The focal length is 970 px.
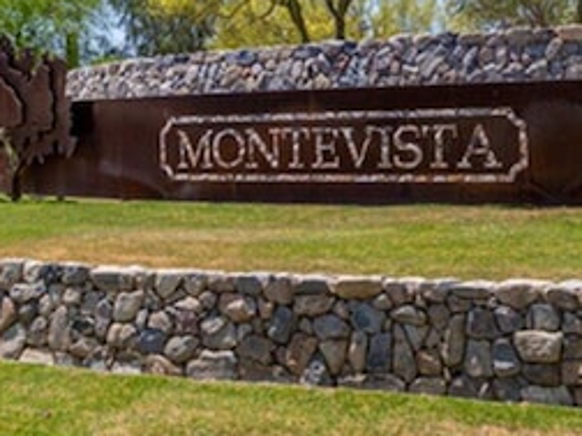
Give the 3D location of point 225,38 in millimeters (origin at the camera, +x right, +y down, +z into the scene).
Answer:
(-2092, -5708, 30148)

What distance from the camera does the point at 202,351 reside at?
718cm

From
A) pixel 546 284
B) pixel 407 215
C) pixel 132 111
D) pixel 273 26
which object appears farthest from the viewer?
pixel 273 26

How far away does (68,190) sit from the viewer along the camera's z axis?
42.6 feet

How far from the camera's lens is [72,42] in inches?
1371

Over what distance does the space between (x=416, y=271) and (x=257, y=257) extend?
1.41 meters

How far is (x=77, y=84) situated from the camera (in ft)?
55.7

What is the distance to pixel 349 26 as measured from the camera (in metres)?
31.4

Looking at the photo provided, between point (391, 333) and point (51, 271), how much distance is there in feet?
9.26

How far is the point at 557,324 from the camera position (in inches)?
249

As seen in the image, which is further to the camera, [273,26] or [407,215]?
[273,26]

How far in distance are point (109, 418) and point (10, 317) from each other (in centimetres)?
191

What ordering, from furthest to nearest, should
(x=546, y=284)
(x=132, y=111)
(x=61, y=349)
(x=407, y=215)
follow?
(x=132, y=111), (x=407, y=215), (x=61, y=349), (x=546, y=284)

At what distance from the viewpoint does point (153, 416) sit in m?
6.38

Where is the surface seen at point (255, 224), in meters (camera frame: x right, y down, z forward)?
(-0.37, 0.06, 9.83)

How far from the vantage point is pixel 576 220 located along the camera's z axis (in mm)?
8959

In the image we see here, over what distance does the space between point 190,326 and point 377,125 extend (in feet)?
13.4

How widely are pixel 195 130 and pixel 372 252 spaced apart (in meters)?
4.35

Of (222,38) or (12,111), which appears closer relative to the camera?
(12,111)

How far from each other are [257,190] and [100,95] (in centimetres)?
615

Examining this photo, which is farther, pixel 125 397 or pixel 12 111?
pixel 12 111

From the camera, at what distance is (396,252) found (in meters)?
7.83

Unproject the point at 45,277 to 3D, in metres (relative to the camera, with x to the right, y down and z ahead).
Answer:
(-1.99, 0.48, 7.76)
